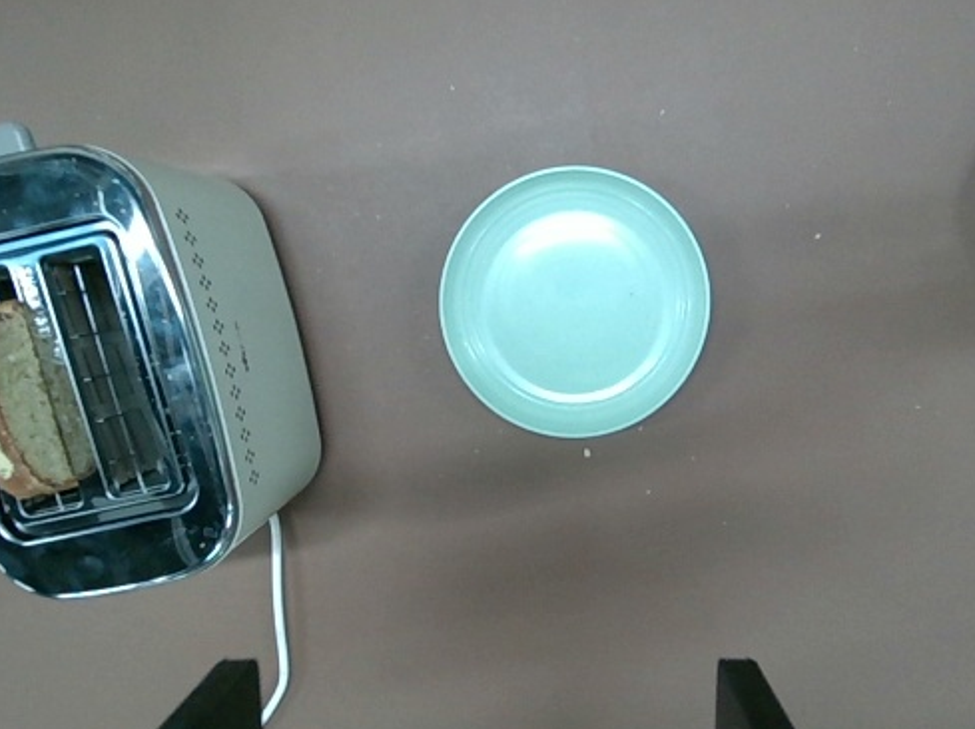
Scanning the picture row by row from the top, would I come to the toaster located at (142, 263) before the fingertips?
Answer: Yes.
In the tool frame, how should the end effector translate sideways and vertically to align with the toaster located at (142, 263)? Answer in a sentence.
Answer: The sideways and vertical offset from the gripper's axis to the toaster located at (142, 263) is 20.4cm to the left and 10.4cm up.
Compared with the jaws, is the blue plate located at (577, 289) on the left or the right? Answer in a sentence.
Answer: With respect to the fingers, the blue plate located at (577, 289) is located on the right.
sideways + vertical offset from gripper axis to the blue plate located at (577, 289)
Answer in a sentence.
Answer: In the tool frame, pointing the fingers straight at the blue plate located at (577, 289) calls for a shift of 3.7cm to the right and 9.5cm up.
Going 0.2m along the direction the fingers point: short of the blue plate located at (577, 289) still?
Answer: yes
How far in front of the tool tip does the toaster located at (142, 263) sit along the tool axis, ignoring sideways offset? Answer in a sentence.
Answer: Along the tool axis, the toaster located at (142, 263) sits beyond the tool tip by 25.8cm.
